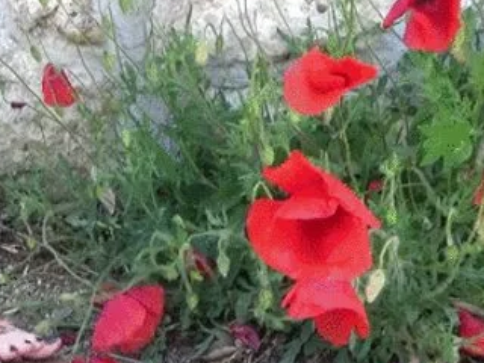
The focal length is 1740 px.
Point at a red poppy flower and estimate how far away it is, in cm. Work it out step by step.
Location: (310, 224)
Edge pixels: (263, 174), (368, 268)
Apparent size = √((368 − 263)² + (268 − 174)²) = 141 px
True size ≈ 10.4 cm
Depth = focal length × true size / apparent size = 1740 × 10.4 / 141 = 128.3 cm
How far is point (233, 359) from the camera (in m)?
1.556
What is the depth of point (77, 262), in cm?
172.6
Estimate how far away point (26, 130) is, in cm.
192.2
